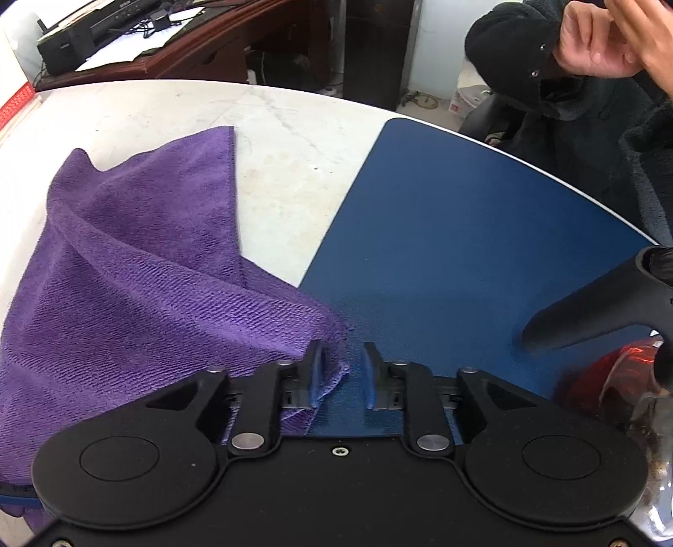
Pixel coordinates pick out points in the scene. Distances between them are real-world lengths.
Question: how far between the point at x=300, y=136 and the point at x=268, y=247
Answer: 114 millimetres.

Question: What's the z-distance of the point at x=427, y=416 from the camera?
Answer: 67 millimetres.

Question: Out of the point at x=413, y=102 and the point at x=535, y=137, which one is the farther away?
Answer: The point at x=413, y=102.

Question: Give me the depth of the point at x=131, y=211.
Answer: 208 millimetres.

Question: Along the viewing direction, how far away is the point at x=268, y=247?
Answer: 199 millimetres.

Question: I'd like to know how much farther the point at x=300, y=136 is than the point at x=283, y=329 from where the camera is.
Answer: 96 millimetres.

